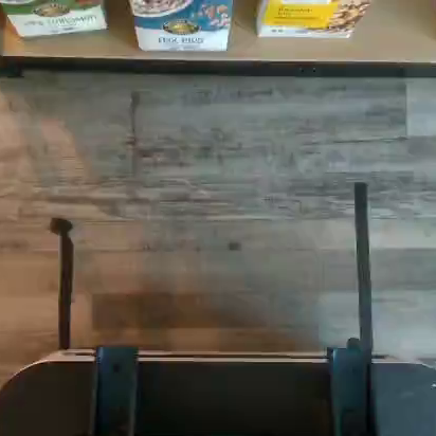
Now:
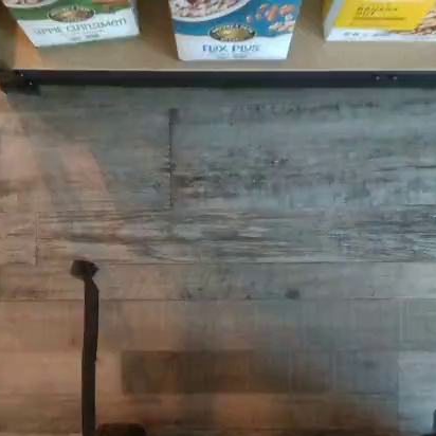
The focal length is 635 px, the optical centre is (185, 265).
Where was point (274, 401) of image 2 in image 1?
[219, 334]
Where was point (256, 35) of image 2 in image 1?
[200, 29]
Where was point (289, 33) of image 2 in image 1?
[226, 28]
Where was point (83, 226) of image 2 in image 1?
[60, 190]
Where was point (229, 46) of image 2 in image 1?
[179, 38]
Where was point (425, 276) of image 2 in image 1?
[341, 231]
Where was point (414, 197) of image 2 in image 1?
[332, 166]
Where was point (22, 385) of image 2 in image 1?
[8, 323]
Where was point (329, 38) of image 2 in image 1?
[261, 34]
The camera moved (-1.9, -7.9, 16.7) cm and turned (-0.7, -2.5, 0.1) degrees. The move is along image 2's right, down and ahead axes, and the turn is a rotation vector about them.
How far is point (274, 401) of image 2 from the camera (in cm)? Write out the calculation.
In image 1: (219, 334)
Lens distortion: small
Corrected for the turn = (219, 334) rotated by (0.7, 2.5, -0.1) degrees = (247, 326)
Disparity in y = 326 - 401 = -75 px
Pixels from centre = 326 - 265 = 61 px
Depth = (focal length * move down - pixels from centre * move ahead) / disparity = (635 * (-7.9) - 61 * 16.7) / (-75) = (-5016.5 - 1018.7) / (-75) = -6035.2 / (-75) = 80.5 cm
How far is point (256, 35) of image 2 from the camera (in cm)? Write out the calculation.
In image 1: (200, 29)
Lens distortion: small
Corrected for the turn = (200, 29) rotated by (0.7, 2.5, -0.1) degrees = (227, 20)
Disparity in x = 227 - 256 = -29 px
Pixels from centre = 227 - 185 = 42 px
Depth = (focal length * move right - pixels from centre * move ahead) / disparity = (635 * (-1.9) - 42 * 16.7) / (-29) = (-1206.5 - 701.4) / (-29) = -1907.9 / (-29) = 65.8 cm
